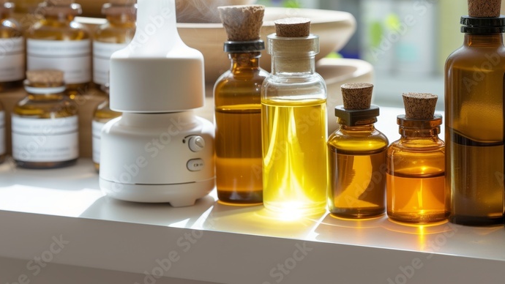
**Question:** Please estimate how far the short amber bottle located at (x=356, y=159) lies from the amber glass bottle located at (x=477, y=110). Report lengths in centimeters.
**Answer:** 7.4 centimeters

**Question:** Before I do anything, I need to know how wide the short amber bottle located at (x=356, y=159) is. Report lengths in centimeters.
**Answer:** 3.2 centimeters

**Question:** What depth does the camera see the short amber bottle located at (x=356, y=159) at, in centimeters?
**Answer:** 74.1 centimeters

